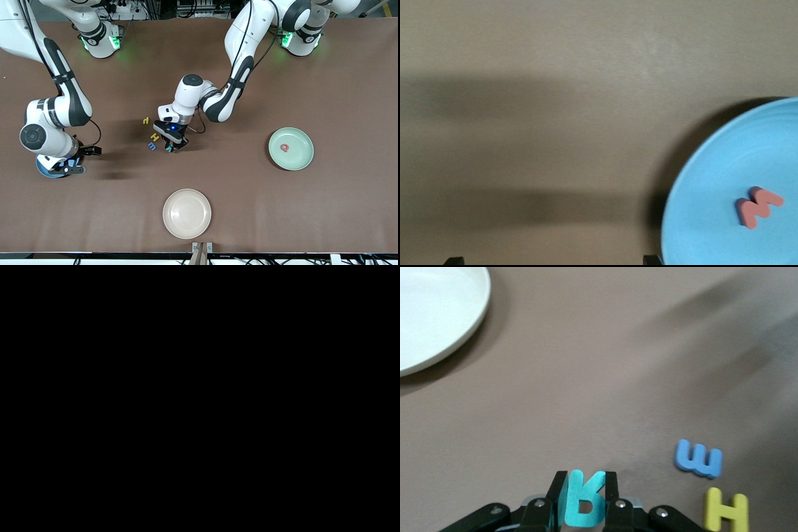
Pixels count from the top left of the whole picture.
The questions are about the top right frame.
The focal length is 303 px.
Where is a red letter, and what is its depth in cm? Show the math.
Location: (758, 206)
Edge pixels: (740, 218), (771, 192)
Apparent span = √((771 − 740)² + (218 − 192)²) = 40 px
True span ≈ 3.1 cm
Depth = focal length × true span ÷ apparent span = 303 × 3.1 ÷ 40 = 23.5 cm
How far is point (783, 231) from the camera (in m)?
0.25
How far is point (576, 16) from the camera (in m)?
0.21
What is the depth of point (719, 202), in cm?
24.3
